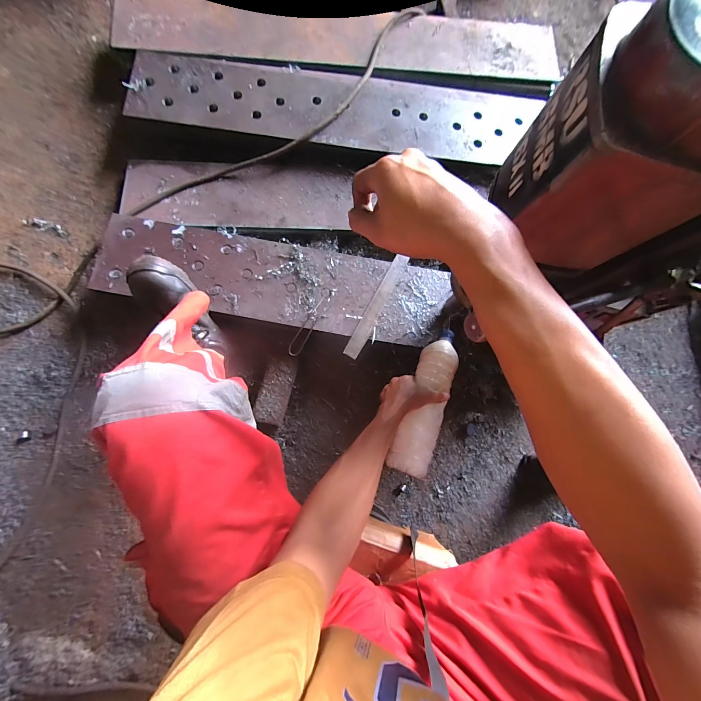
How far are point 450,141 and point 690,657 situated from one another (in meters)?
0.979

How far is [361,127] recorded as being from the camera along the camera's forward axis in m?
0.804

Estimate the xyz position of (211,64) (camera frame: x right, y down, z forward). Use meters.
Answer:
(-0.356, -0.733, 0.791)

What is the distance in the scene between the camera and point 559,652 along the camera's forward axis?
0.353m

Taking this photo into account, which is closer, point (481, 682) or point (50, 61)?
point (481, 682)

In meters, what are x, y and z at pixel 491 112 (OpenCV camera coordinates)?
(0.393, -0.665, 0.861)

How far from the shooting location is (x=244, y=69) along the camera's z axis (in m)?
0.797

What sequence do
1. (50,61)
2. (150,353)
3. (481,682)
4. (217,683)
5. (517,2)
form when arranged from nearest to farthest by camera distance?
1. (217,683)
2. (150,353)
3. (481,682)
4. (50,61)
5. (517,2)

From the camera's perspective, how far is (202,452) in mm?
271

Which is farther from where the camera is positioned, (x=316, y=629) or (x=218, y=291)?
(x=218, y=291)

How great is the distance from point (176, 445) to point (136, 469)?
3.4cm

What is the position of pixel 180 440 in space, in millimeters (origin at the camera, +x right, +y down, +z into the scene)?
(-142, 76, 258)

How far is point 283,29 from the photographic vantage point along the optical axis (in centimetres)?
82.4

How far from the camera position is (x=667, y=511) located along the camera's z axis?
0.188 meters

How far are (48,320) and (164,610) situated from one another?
76.1 centimetres

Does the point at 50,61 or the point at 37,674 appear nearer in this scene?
the point at 37,674

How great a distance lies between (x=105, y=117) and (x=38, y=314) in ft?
1.848

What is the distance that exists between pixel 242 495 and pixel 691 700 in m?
0.322

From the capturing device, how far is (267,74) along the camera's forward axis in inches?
31.58

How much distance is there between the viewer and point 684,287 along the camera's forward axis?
0.345 m

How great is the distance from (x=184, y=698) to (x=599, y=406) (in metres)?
0.294

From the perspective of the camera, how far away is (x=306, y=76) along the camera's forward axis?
0.806m

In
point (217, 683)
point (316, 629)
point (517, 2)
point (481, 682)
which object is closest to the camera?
point (217, 683)
